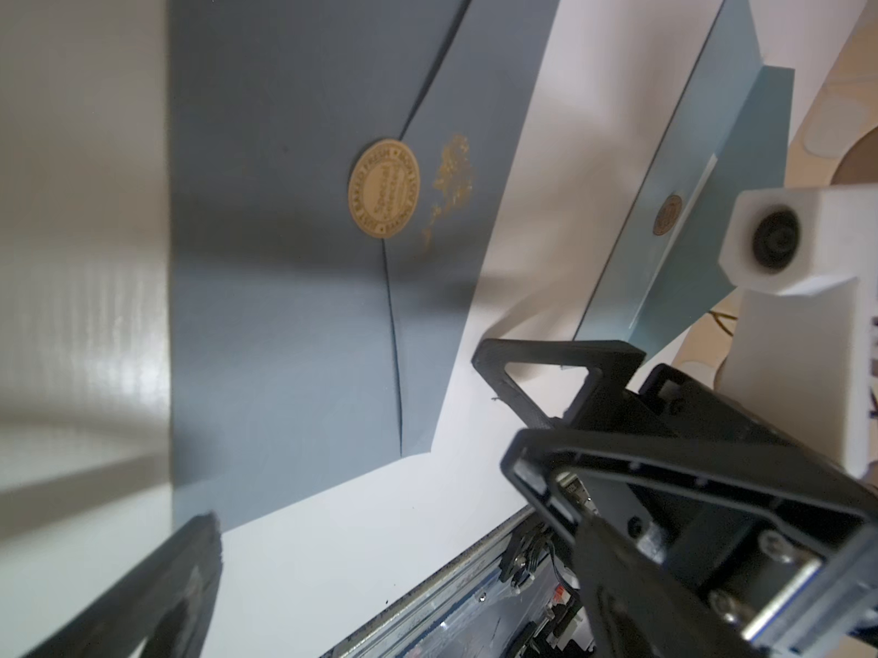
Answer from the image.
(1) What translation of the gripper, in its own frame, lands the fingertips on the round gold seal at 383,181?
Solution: left by 0.5 cm, up by 7.5 cm, forward by 5.5 cm
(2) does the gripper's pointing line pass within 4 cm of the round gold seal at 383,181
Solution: nope
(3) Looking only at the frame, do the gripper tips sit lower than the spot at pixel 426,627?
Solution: nope
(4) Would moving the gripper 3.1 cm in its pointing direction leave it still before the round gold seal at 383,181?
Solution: yep
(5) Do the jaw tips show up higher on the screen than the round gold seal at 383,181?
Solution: nope
